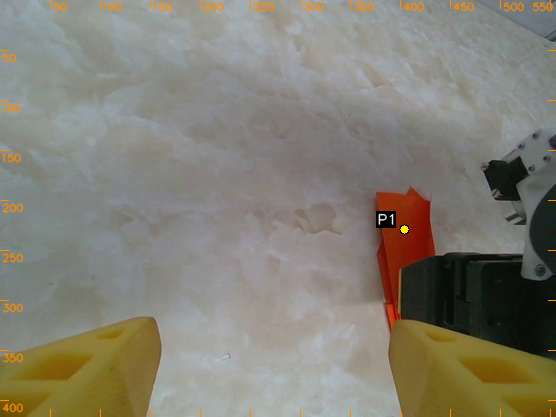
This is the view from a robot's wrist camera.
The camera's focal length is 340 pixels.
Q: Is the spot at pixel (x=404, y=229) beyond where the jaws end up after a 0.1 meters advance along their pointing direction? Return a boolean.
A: True
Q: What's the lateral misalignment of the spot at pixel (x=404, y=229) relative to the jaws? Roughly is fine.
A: Right: 0.12 meters.
